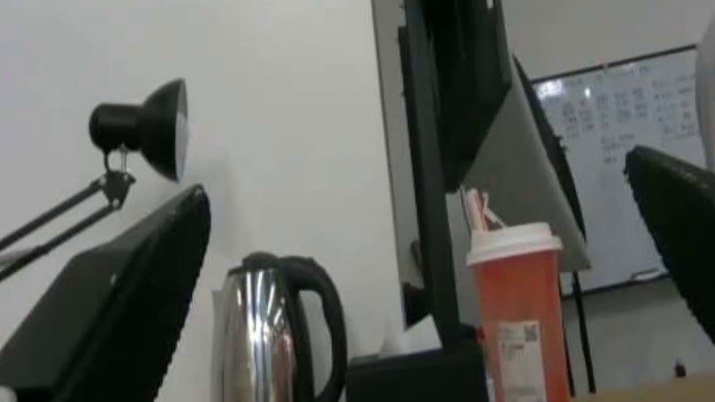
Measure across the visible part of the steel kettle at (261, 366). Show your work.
True span ≈ 19.8 cm
Edge pixels: (213, 366), (346, 366)
Span in pixels = 346 - 213 = 133 px
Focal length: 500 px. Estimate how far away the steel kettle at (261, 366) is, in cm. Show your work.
Depth = focal length · true span / span in pixels = 500 · 19.8 / 133 = 74.4 cm
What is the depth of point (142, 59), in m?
0.982
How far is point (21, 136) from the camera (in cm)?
97.1
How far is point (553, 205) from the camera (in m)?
1.718
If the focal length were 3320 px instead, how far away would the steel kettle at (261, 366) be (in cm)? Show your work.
Depth = focal length · true span / span in pixels = 3320 · 19.8 / 133 = 494.3 cm
